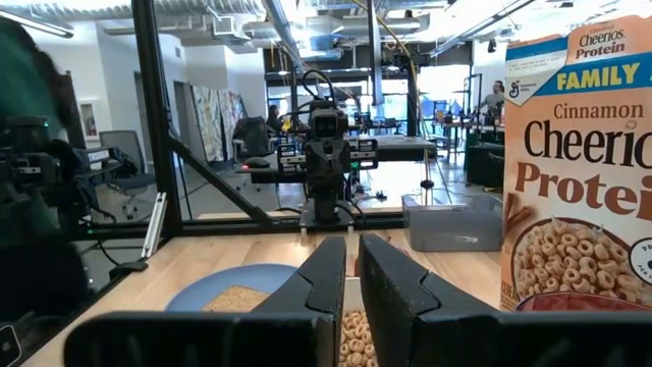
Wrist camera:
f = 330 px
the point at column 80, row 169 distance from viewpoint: 68.7 centimeters.
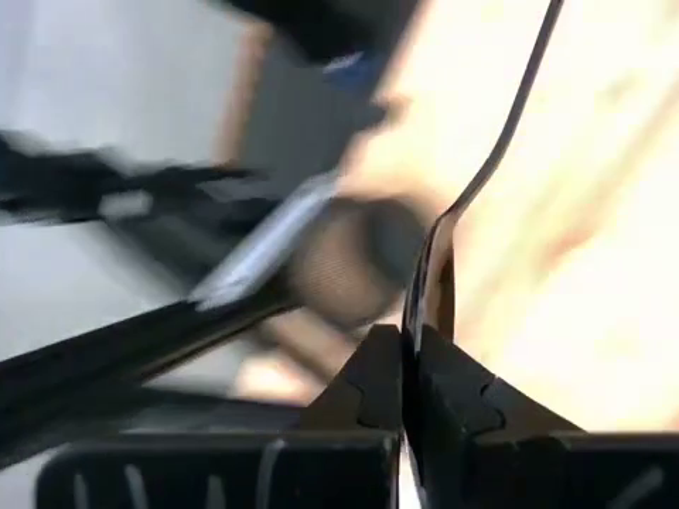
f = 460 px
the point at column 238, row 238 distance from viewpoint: 44.1 centimeters.
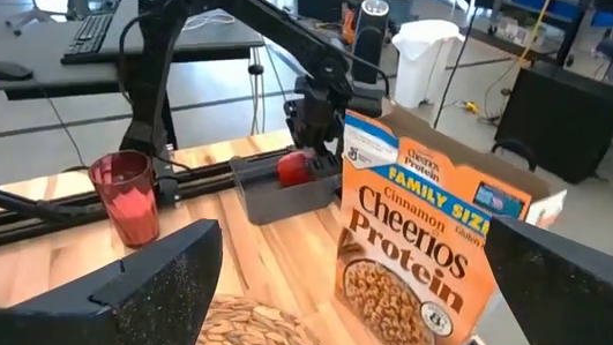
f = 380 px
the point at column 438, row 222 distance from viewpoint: 37.4 centimeters.
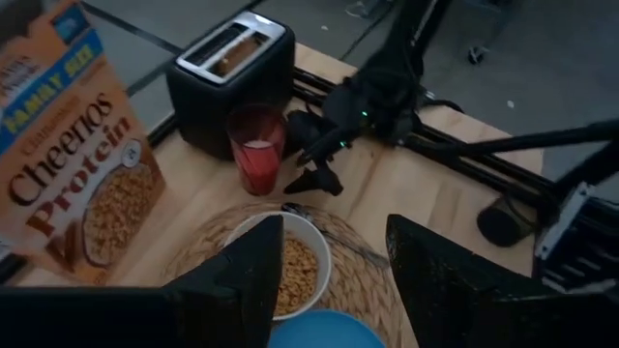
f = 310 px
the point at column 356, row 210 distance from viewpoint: 58.7 centimeters.
